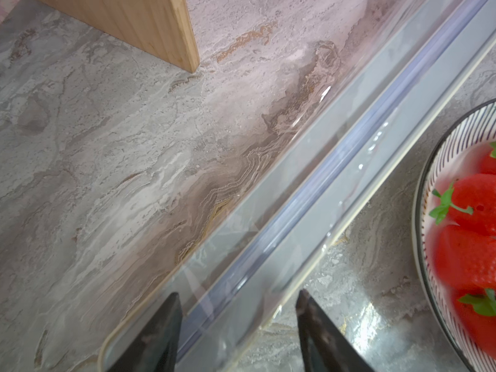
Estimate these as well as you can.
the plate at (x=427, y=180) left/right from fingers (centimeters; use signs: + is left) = -12.1
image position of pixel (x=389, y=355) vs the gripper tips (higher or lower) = lower
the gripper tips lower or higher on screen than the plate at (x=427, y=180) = lower
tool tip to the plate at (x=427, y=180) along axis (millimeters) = 59
